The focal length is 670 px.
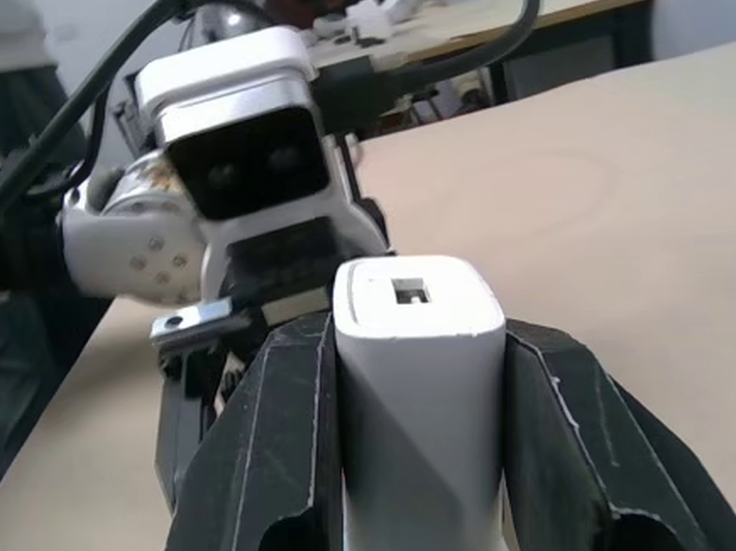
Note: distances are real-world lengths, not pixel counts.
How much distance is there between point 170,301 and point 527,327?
243 mm

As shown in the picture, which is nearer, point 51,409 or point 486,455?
point 486,455

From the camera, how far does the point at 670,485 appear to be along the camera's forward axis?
0.063 metres

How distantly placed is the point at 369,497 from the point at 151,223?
0.709 feet

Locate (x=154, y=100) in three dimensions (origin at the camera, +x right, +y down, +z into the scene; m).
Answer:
(-0.054, -0.044, 0.166)

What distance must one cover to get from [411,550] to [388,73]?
13.3cm

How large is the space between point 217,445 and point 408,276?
0.136 ft

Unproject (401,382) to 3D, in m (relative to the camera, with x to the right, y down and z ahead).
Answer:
(0.004, 0.013, 0.081)

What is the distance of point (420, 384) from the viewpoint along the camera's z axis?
81mm

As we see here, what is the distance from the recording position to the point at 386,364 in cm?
8.0

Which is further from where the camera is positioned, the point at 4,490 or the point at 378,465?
the point at 4,490

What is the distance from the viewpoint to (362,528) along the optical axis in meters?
0.090

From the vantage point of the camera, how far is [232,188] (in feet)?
0.582

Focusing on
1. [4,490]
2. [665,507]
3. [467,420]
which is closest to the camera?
[665,507]

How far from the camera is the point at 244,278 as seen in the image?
18.5 centimetres

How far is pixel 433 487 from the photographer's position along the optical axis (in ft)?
0.283

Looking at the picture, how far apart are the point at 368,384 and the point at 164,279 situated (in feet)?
0.757

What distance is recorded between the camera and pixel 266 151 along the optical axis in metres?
0.171

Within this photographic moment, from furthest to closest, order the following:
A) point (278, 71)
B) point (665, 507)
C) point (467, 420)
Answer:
point (278, 71) > point (467, 420) > point (665, 507)

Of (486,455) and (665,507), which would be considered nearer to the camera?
(665,507)

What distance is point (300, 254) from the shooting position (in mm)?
187

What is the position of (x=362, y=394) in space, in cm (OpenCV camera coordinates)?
(-0.1, 1.5, 8.2)
